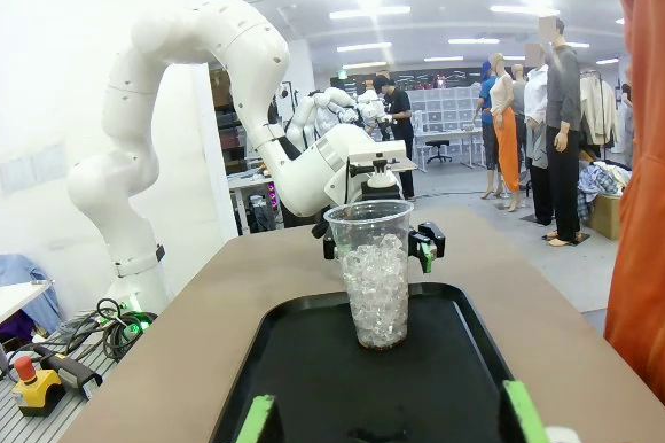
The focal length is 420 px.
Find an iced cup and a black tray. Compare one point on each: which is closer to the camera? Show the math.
Iced cup: at (369, 228), depth ≈ 38.7 cm
Black tray: at (397, 421), depth ≈ 31.7 cm
Compare the depths: 31.7 < 38.7
Answer: black tray
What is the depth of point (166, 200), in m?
1.838
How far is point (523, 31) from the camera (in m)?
4.966
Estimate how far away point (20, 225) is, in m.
1.899
